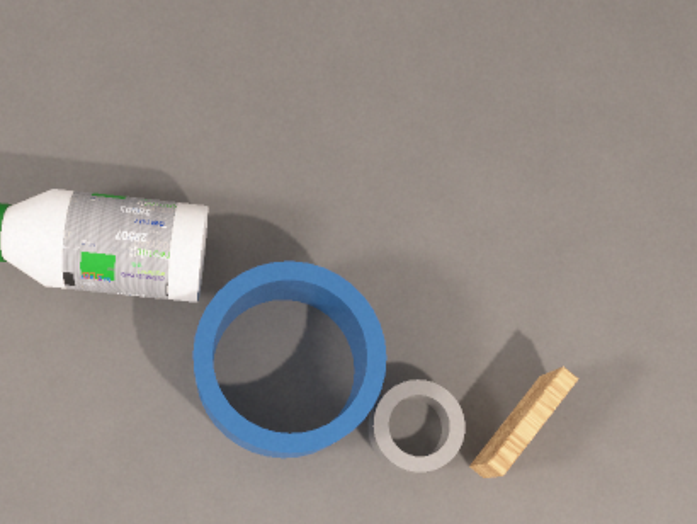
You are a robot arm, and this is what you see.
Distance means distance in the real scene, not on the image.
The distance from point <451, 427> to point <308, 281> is 0.11 m.
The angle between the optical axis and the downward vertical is 16°.
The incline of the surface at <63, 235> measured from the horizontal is 10°.
